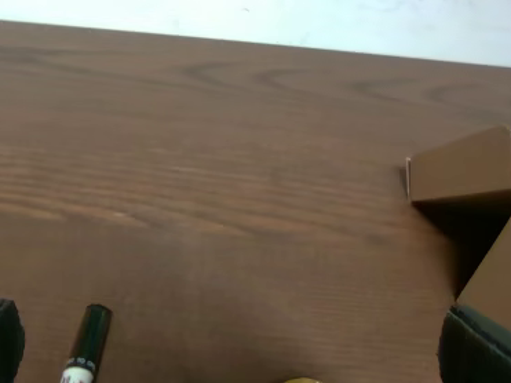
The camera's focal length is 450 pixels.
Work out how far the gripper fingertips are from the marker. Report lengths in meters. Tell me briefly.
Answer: roughly 0.165 m
